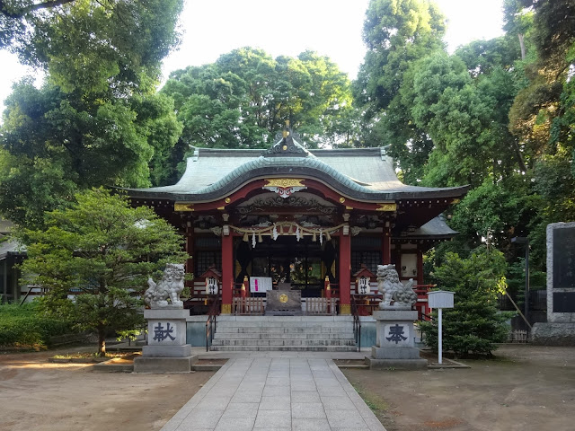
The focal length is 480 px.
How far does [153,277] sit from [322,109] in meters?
26.4

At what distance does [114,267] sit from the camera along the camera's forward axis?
11039 millimetres

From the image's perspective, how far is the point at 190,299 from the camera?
15203 mm

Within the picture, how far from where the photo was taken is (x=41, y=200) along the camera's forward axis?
16.6 m

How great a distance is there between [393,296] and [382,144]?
24347 mm

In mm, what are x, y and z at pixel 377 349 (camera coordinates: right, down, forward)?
(1886, 2806, 10102)

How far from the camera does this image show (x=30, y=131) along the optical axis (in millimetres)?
17109

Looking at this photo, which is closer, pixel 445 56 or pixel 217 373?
pixel 217 373

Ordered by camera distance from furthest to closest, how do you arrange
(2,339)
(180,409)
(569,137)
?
1. (569,137)
2. (2,339)
3. (180,409)

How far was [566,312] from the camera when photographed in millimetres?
14672

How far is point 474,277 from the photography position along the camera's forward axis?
1180 cm

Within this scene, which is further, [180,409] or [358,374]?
[358,374]

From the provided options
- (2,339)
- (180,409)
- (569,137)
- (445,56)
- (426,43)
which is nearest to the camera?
(180,409)

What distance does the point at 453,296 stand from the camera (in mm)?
10656

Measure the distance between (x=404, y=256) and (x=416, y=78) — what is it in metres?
9.64

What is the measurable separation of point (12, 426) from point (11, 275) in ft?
72.3

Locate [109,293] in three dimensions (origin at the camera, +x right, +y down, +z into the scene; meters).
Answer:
(-3.96, 1.73, 10.75)

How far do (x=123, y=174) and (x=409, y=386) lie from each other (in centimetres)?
1486

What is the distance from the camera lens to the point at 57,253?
11000 millimetres

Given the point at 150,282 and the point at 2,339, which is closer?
the point at 150,282

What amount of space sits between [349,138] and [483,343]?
27.0 m

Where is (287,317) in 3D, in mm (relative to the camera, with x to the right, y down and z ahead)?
(13, 2910, 13797)

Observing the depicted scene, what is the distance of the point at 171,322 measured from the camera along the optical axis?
33.1 feet
